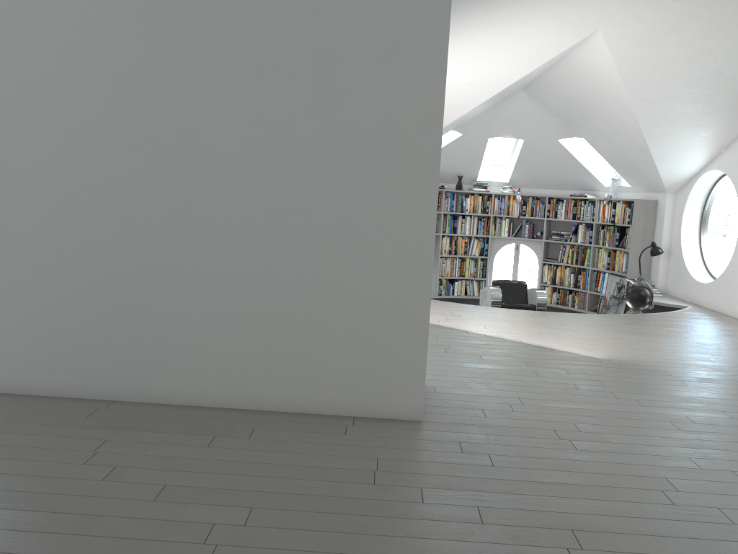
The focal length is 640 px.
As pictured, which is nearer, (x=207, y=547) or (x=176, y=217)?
(x=207, y=547)

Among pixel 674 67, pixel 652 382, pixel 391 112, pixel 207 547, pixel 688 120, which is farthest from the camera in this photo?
pixel 688 120

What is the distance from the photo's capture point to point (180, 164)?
331 cm

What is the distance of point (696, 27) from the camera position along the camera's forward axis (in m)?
5.91

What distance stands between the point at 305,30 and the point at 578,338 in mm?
3882

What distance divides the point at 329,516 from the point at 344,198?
5.19 ft

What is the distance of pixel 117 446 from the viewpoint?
2.85m

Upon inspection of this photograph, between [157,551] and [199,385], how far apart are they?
1410 millimetres

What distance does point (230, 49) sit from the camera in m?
3.25

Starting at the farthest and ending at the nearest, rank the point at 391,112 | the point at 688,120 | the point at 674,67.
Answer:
1. the point at 688,120
2. the point at 674,67
3. the point at 391,112

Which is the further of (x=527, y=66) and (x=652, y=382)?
(x=527, y=66)

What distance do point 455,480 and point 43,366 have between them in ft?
7.42

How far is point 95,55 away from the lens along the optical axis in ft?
10.7

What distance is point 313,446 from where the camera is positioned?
2.98 metres

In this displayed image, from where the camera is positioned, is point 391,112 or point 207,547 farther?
point 391,112

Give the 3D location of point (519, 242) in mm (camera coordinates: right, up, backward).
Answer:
(2784, 291, -11781)

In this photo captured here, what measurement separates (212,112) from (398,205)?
3.49ft

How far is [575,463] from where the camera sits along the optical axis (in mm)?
2964

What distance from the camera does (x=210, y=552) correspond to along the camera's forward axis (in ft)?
6.78

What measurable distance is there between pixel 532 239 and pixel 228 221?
8720 mm

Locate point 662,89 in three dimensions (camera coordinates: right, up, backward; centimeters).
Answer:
(316, 181, -688)

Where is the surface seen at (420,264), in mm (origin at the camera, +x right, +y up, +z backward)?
(269, -34, -3329)

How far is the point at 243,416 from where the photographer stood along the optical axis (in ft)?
10.9
